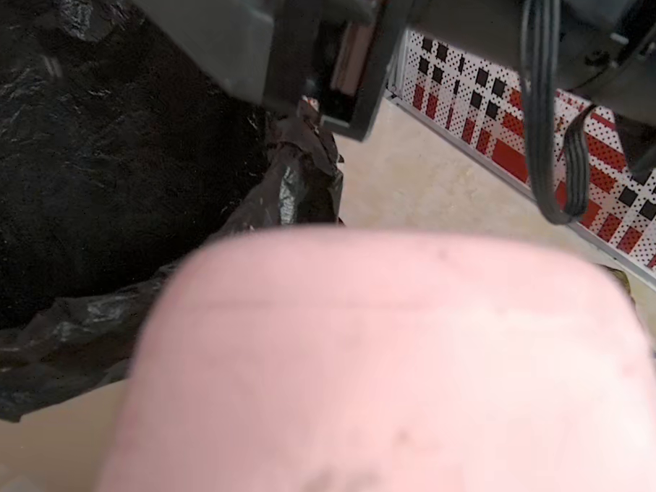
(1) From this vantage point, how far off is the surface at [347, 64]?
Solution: About 0.120m.
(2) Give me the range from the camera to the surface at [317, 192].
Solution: About 0.237m.
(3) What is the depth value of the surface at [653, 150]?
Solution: About 0.145m.
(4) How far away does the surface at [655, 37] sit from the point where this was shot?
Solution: About 0.111m.
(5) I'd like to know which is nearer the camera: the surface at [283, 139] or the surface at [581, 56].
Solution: The surface at [581, 56].
